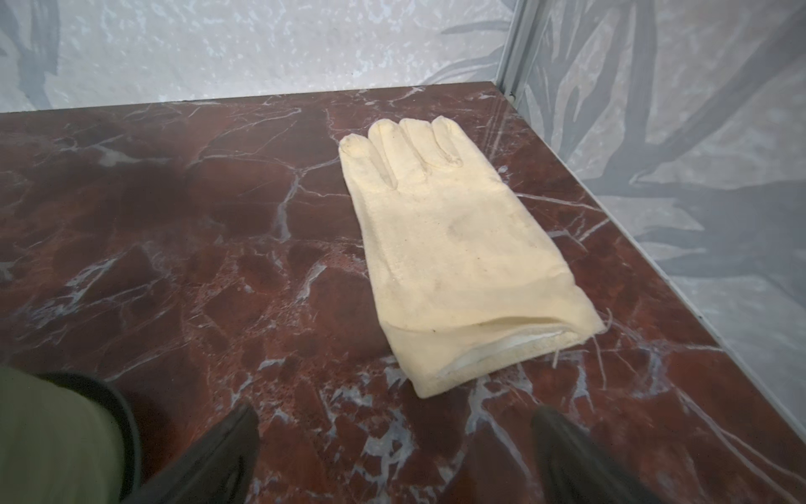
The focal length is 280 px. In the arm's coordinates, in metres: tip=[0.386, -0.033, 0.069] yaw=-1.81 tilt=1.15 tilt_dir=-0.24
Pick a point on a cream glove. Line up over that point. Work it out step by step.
Cream glove: at (448, 244)
Spot straight below the gripper: (393, 446)
Gap right in the image ≈ 0.041 m
Gap up in the image ≈ 0.120 m
Image right, in the arm's axes = (cos(yaw), sin(yaw)) = (cos(-1.81), sin(-1.81)) = (-0.237, -0.972)
Image up, in the arm's axes = (-sin(yaw), cos(yaw)) = (0.972, -0.237)
Move = gap right × image right + gap up × image up = 0.041 × (-0.237, -0.972) + 0.120 × (0.972, -0.237) = (0.107, -0.068) m
Target = tip + move = (0.386, -0.033) + (0.107, -0.068) = (0.493, -0.101) m
Distance to move = √(0.107² + (-0.068)²) = 0.127 m
Lined up before moving (within 0.02 m)? 0.127 ≥ 0.02, so no
